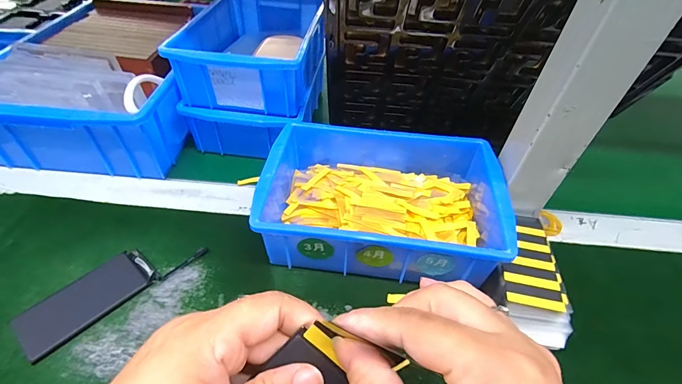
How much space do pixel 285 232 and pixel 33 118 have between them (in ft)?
0.815

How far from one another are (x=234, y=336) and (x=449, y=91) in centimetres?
30.5

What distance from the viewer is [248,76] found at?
0.328 meters

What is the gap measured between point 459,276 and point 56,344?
29.7cm

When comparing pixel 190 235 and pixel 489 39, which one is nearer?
pixel 489 39

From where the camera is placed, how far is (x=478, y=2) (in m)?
0.252

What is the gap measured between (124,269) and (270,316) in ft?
0.660

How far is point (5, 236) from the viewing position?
0.307 meters

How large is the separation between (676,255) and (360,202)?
304 mm

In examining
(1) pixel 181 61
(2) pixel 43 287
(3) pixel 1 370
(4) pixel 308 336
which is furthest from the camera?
(1) pixel 181 61

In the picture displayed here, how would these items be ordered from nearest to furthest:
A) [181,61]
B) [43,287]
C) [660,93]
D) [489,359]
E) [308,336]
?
[489,359], [308,336], [43,287], [181,61], [660,93]

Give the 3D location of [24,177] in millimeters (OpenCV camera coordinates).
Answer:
(-328, -15, 360)

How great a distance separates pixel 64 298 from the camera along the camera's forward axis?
0.880 ft

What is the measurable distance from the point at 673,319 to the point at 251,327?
1.130ft

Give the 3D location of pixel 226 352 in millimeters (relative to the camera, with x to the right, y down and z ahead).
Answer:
(-46, 64, 139)

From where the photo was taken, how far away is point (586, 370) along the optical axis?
0.844 feet

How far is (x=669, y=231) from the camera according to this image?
0.358 metres

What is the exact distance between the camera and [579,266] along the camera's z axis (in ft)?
1.051

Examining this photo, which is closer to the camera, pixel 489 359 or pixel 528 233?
pixel 489 359

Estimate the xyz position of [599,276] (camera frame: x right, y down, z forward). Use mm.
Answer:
(234, 76, 314)

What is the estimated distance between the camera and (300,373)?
15.4cm

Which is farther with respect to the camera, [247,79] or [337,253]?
[247,79]

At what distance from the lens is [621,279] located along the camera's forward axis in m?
0.311
